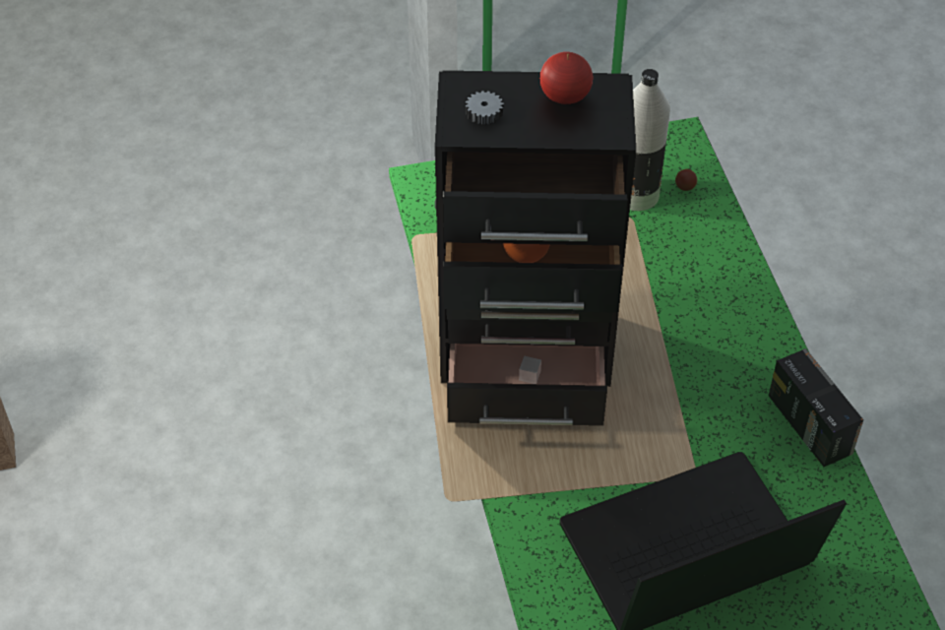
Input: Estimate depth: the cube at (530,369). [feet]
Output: 9.2 feet
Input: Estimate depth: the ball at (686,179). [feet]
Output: 10.2 feet
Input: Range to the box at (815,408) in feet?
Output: 8.8 feet
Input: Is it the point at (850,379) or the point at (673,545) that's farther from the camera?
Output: the point at (850,379)
